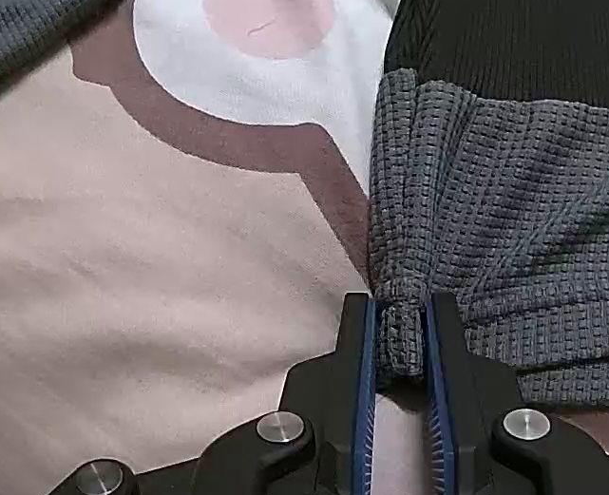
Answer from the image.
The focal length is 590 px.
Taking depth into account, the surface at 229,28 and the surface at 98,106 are 3.8 centimeters apart.
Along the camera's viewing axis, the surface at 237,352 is 10.6 centimeters out.
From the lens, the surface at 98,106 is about 13.1 centimeters away.
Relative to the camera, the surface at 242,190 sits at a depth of 11.9 centimeters.
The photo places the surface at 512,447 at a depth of 7.3 centimeters.
